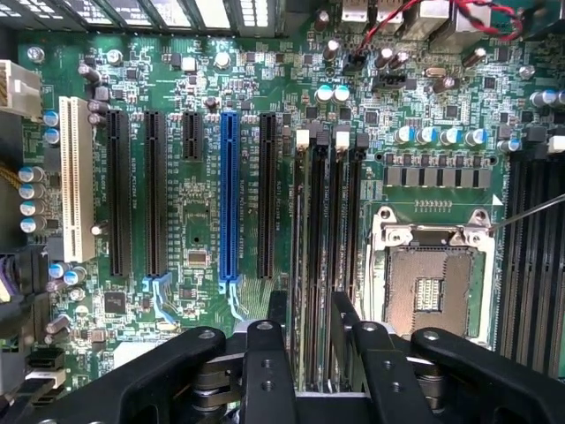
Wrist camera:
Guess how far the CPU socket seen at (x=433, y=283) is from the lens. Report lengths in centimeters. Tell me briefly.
The CPU socket seen at (x=433, y=283) appears at a camera distance of 20.2 centimeters.
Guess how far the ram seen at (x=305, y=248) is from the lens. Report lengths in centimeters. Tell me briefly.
The ram seen at (x=305, y=248) appears at a camera distance of 19.8 centimeters.
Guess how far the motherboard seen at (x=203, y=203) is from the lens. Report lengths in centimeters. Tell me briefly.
The motherboard seen at (x=203, y=203) appears at a camera distance of 19.6 centimeters.
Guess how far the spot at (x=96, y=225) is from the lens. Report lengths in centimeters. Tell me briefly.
The spot at (x=96, y=225) appears at a camera distance of 18.6 centimeters.
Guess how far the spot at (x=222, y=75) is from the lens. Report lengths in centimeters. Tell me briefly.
The spot at (x=222, y=75) appears at a camera distance of 19.0 centimeters.
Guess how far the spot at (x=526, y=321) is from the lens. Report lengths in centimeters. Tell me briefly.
The spot at (x=526, y=321) appears at a camera distance of 20.6 centimeters.
